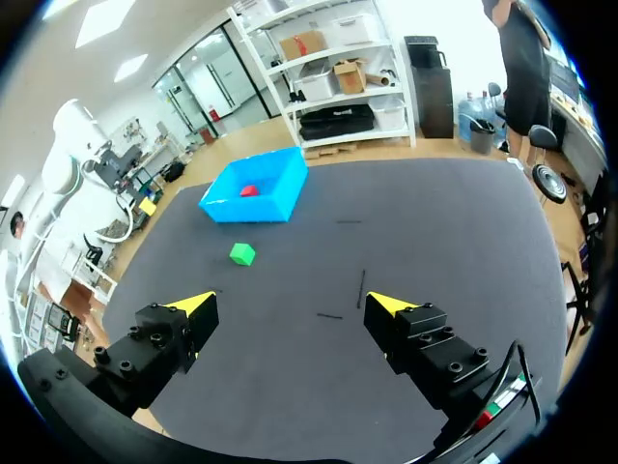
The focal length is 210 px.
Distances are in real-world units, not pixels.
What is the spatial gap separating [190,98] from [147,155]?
1545 millimetres

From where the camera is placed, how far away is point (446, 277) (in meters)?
0.217

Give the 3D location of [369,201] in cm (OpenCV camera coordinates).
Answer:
(13.0, -4.4, 35.8)

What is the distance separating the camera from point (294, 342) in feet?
0.807

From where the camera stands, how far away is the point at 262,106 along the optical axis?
132.07 inches

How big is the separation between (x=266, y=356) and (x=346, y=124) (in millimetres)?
1858

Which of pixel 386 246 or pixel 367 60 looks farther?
pixel 367 60

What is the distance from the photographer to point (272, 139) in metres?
2.642

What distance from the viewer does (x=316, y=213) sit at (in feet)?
1.282

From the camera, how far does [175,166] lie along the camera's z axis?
344.6 centimetres

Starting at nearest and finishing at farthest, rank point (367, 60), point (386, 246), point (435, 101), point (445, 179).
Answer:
1. point (386, 246)
2. point (445, 179)
3. point (435, 101)
4. point (367, 60)

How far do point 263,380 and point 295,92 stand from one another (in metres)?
2.061

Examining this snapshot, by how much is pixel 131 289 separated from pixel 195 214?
1.120 ft

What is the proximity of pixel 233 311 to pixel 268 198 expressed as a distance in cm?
20.7

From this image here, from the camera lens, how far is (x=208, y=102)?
340.9 cm

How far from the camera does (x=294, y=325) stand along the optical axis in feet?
0.865

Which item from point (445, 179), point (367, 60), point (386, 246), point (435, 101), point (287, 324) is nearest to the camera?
point (287, 324)

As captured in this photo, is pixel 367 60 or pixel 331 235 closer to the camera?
pixel 331 235

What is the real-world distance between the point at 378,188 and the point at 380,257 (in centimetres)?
15.4

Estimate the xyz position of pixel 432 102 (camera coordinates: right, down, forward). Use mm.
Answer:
(1142, -1048, 1232)

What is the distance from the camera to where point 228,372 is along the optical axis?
23.9 centimetres

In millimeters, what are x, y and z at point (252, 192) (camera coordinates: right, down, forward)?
(-108, -77, 470)

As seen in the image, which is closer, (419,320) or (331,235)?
(419,320)
